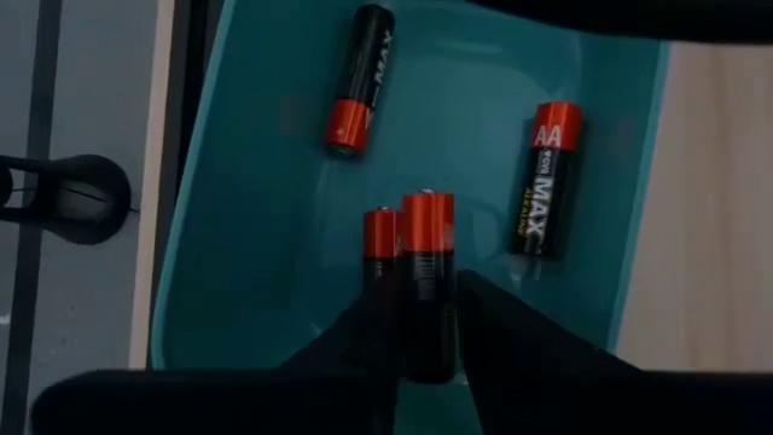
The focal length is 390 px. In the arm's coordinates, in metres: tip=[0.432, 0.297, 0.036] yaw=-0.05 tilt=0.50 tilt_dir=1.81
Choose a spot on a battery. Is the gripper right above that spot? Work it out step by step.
Battery: at (364, 73)
Spot straight below the gripper: (425, 289)
Gap right in the image ~ -0.018 m
Gap up in the image ~ 0.066 m
Image right, in the arm's axes = (cos(yaw), sin(yaw)) = (cos(-0.05), sin(-0.05)) = (0.999, -0.050)
Image up, in the arm's axes = (-sin(yaw), cos(yaw)) = (0.050, 0.999)
Move = gap right * image right + gap up * image up = -0.018 * (0.999, -0.050) + 0.066 * (0.050, 0.999) = (-0.015, 0.067) m
New position = tip + move = (0.432, 0.297) + (-0.015, 0.067) = (0.417, 0.364) m
Distance to move = sqrt((-0.015)**2 + 0.067**2) = 0.069 m
Lined up (within 0.02 m)? 0.069 >= 0.02, so no
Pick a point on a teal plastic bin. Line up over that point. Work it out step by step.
Teal plastic bin: at (261, 273)
Spot straight below the gripper: (425, 289)
Gap right in the image ~ -0.044 m
Gap up in the image ~ 0.005 m
Image right, in the arm's axes = (cos(yaw), sin(yaw)) = (cos(-0.05), sin(-0.05)) = (0.999, -0.050)
Image up, in the arm's axes = (-sin(yaw), cos(yaw)) = (0.050, 0.999)
Move = gap right * image right + gap up * image up = -0.044 * (0.999, -0.050) + 0.005 * (0.050, 0.999) = (-0.044, 0.007) m
New position = tip + move = (0.432, 0.297) + (-0.044, 0.007) = (0.388, 0.304) m
Distance to move = sqrt((-0.044)**2 + 0.007**2) = 0.045 m
Lined up already (within 0.02 m)? 0.045 >= 0.02, so no
